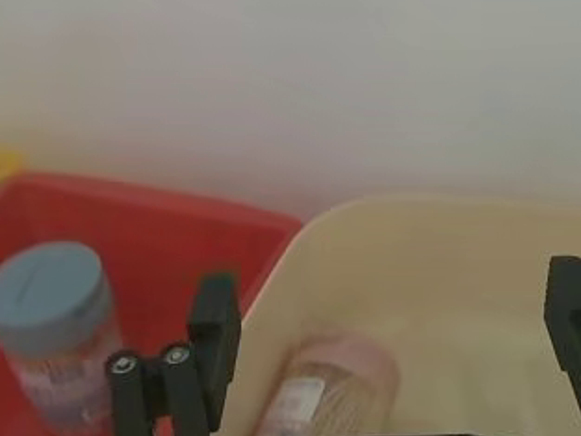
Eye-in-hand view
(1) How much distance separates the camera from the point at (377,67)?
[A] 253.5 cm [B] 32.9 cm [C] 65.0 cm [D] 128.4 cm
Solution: [B]
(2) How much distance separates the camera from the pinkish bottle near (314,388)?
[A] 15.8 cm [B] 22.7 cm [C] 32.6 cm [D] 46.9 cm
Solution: [C]
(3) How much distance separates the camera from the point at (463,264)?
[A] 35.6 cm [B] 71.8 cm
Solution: [A]
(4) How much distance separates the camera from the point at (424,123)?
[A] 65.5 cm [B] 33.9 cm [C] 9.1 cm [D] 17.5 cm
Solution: [B]
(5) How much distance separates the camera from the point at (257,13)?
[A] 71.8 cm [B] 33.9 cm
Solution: [B]
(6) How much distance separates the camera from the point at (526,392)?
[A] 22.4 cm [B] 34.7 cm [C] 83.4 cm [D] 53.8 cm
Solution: [B]
